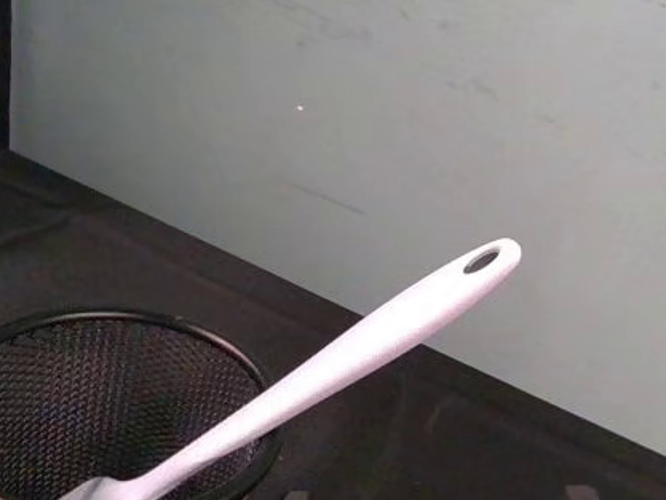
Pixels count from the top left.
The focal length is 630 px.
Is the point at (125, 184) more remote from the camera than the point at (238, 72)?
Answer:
Yep
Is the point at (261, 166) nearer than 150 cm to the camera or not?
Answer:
Yep
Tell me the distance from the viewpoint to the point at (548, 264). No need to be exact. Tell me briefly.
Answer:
Measured from the camera, the point at (548, 264) is 69 cm away.
